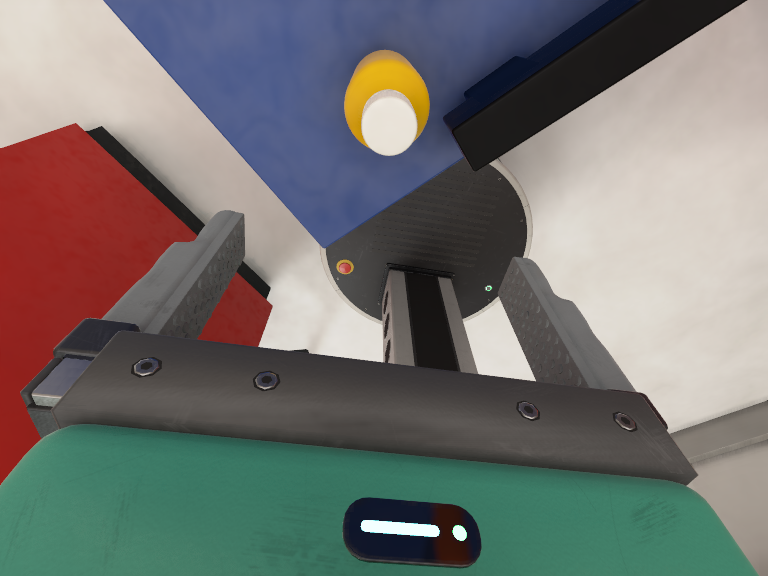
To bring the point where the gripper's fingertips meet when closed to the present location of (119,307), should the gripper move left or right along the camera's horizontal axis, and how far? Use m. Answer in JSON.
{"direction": "left", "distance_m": 0.064}

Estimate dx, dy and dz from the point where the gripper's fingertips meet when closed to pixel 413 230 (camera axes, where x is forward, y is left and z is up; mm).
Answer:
(852, -79, 137)

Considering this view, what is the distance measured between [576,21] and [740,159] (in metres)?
1.387

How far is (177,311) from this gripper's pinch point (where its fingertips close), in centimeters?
8.4

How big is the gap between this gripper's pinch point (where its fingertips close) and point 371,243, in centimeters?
87.8

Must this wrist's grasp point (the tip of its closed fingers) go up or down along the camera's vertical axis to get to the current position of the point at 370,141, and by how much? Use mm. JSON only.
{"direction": "up", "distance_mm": 49}

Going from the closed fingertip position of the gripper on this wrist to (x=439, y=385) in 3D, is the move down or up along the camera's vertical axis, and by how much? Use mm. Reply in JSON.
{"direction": "down", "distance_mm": 33}

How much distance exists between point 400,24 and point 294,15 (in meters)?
0.065

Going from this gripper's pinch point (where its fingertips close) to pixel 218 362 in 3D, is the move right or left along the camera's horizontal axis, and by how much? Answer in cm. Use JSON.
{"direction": "left", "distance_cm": 2.9}

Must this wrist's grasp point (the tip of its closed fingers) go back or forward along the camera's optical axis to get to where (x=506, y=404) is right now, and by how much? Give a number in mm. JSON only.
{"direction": "back", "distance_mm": 88}

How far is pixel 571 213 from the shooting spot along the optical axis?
4.228 ft

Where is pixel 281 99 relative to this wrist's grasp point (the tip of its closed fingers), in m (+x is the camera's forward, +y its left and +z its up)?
(0.100, 0.068, 0.115)

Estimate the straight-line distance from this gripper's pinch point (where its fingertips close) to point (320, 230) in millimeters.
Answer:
168

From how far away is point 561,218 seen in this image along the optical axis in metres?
1.298

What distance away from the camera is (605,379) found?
10.7 cm

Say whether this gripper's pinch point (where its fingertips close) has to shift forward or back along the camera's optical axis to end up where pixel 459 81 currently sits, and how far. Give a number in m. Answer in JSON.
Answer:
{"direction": "forward", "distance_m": 0.096}

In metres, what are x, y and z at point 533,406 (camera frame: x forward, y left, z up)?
(0.077, -0.030, -0.024)

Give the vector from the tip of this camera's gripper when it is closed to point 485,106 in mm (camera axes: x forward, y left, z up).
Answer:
(51, -58, 87)

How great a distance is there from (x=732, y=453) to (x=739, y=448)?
0.130 ft

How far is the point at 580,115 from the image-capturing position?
111.7cm
